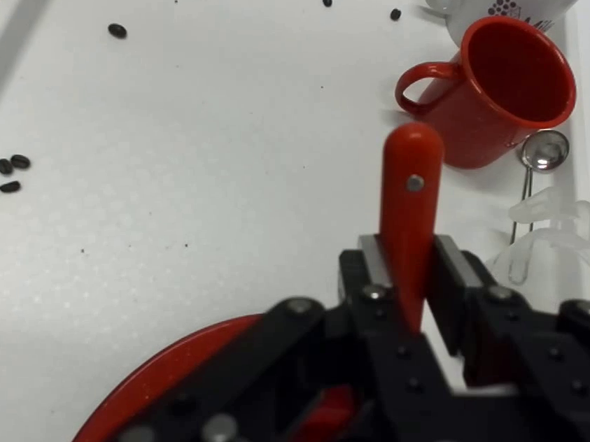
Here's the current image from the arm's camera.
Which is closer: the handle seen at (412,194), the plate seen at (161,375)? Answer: handle
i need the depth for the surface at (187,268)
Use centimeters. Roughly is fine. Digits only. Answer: 32
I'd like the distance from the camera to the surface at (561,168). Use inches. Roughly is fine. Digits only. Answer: 16
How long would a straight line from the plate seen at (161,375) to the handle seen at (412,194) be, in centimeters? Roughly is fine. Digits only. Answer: 19
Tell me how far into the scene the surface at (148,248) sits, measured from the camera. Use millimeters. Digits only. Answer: 321
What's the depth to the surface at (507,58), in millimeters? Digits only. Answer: 377
